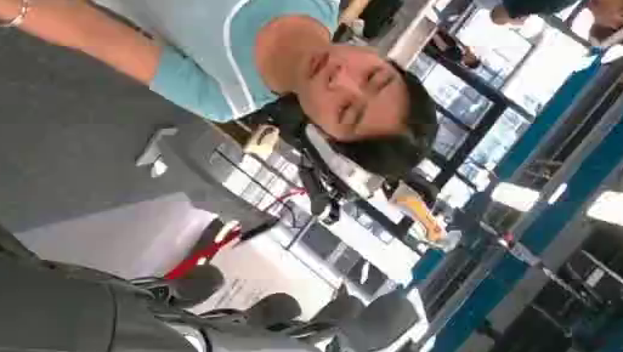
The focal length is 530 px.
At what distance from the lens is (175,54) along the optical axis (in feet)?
2.94

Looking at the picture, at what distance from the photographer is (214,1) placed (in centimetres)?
84.7

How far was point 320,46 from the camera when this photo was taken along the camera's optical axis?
0.84 m

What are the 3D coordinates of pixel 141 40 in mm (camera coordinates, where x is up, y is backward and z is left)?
(227, -861, 286)

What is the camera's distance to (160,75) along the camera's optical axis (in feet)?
2.91

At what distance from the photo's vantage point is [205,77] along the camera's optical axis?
0.92m

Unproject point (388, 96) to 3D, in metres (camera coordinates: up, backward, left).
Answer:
(0.119, -0.793, -0.113)

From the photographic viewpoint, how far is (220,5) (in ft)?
2.78

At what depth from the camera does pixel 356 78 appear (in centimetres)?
78.9

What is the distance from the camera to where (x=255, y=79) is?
0.91m

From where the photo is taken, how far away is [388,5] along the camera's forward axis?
285.8 cm
